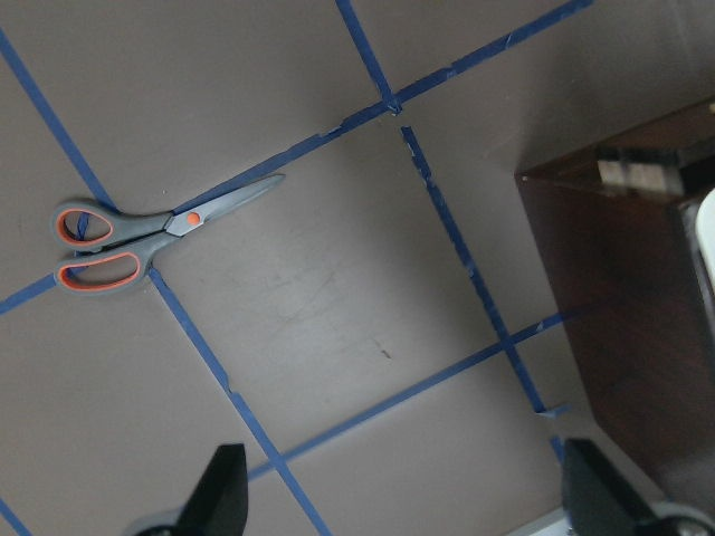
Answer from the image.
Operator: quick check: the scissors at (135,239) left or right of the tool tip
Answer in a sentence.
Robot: Relative to the end effector, the scissors at (135,239) falls on the left.
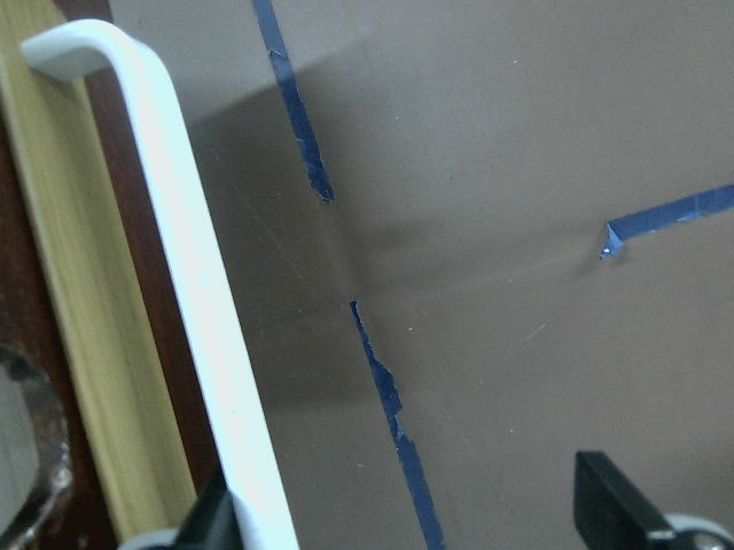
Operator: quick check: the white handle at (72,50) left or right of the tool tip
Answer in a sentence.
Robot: Relative to the end effector, the white handle at (72,50) falls on the left.
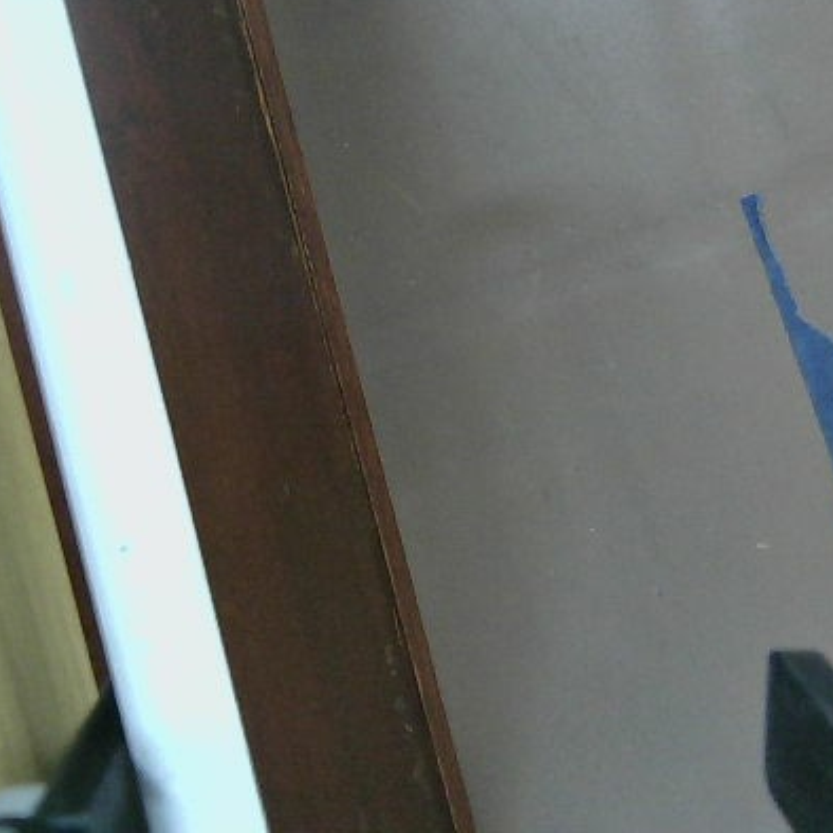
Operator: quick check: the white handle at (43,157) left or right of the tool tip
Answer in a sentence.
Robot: Relative to the end effector, the white handle at (43,157) falls on the left.
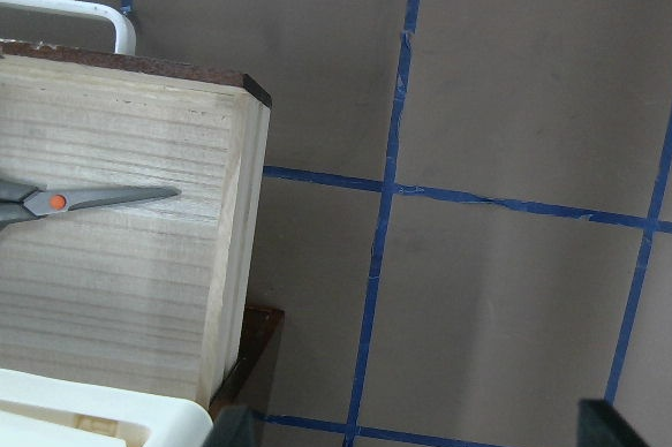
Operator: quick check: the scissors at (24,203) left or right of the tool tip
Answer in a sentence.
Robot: Relative to the end effector, the scissors at (24,203) falls on the left.
